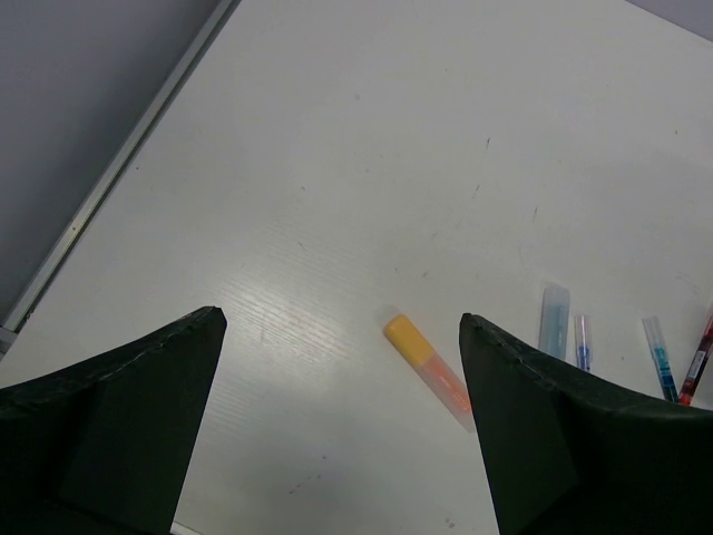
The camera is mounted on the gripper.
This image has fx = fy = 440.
farther from lens, pixel <389, 145> or pixel <276, 409>: Pixel <389, 145>
distance from camera to pixel <26, 264>: 38.8 cm
pixel <223, 410> z-depth: 35.5 cm
distance from pixel <285, 278> to pixel <223, 410>: 12.1 cm
